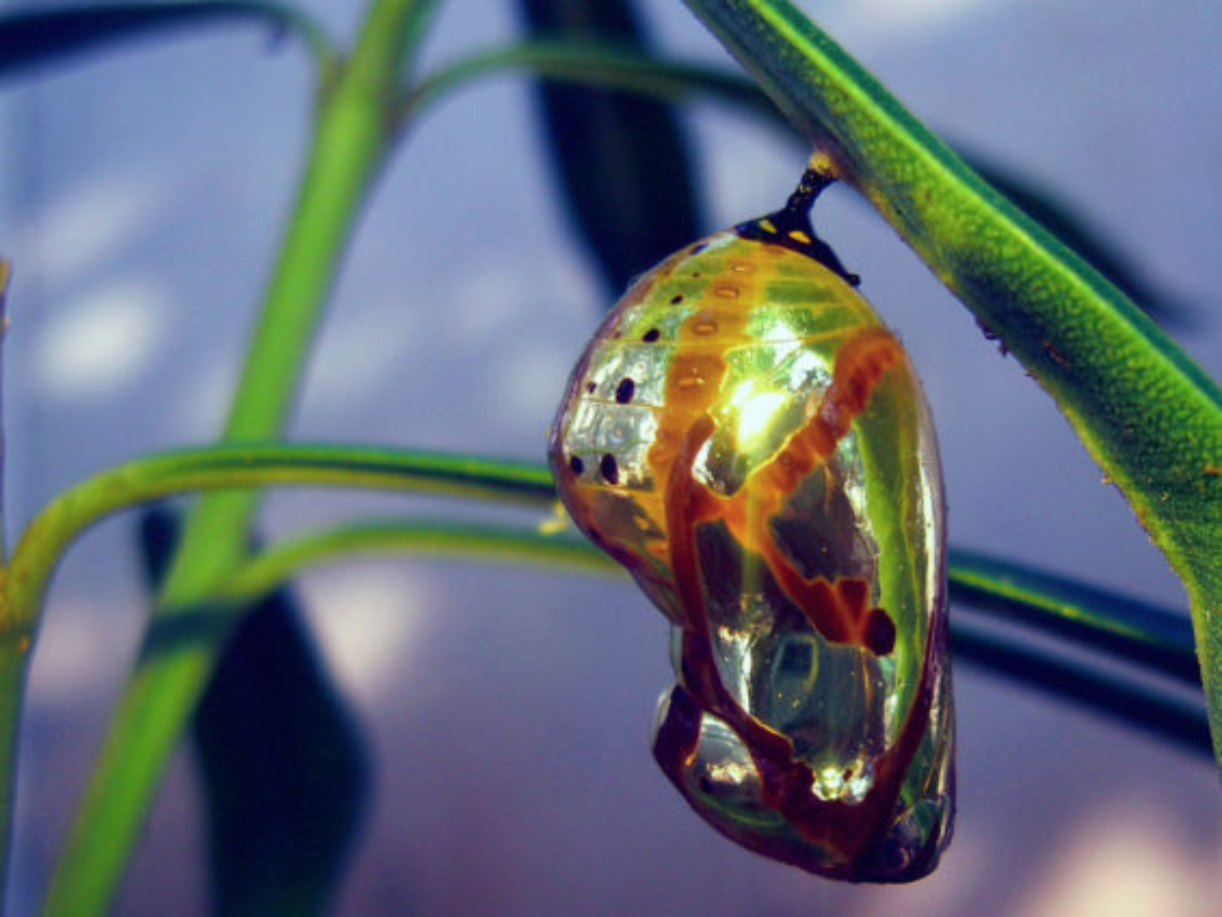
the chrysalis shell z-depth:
4.6 cm
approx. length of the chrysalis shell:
1.9 cm
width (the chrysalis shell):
0.9 cm
